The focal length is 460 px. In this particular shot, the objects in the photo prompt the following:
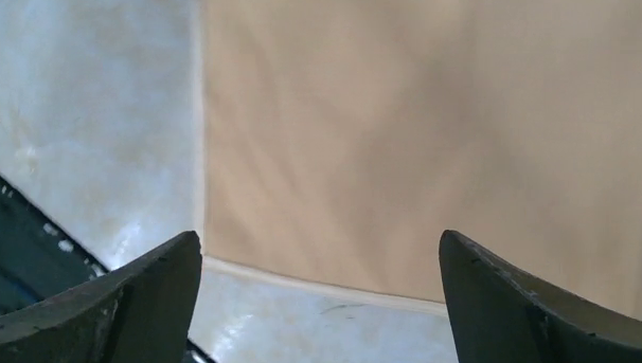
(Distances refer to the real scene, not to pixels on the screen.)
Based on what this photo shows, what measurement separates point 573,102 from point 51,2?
1.021 feet

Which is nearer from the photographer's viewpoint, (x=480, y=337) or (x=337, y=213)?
(x=480, y=337)

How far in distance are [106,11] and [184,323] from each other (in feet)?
0.74

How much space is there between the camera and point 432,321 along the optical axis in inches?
10.15

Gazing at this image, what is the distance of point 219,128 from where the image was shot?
0.27 metres

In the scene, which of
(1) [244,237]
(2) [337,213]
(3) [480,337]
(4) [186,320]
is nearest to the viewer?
(3) [480,337]

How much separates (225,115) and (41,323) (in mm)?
206

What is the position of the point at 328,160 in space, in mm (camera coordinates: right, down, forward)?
(5, -12, 256)

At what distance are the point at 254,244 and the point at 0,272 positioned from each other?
0.708 feet

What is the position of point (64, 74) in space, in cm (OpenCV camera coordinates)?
(-16.8, -7.0, 30.1)

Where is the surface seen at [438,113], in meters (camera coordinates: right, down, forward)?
(0.060, -0.035, 0.232)

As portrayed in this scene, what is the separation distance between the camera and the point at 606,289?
225 mm

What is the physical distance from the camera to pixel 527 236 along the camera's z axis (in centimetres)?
23.2

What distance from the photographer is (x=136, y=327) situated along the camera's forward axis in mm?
98

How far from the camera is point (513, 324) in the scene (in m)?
0.09

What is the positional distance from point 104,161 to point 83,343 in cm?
25.4

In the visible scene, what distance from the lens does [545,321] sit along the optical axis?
78 millimetres

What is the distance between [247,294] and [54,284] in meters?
0.16

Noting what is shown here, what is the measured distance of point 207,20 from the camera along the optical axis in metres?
0.26

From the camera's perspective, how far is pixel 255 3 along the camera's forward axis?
0.25 metres

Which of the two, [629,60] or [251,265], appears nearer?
[629,60]

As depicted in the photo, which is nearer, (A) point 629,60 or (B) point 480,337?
(B) point 480,337

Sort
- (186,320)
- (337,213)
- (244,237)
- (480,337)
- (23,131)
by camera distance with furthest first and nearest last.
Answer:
(23,131) → (244,237) → (337,213) → (186,320) → (480,337)
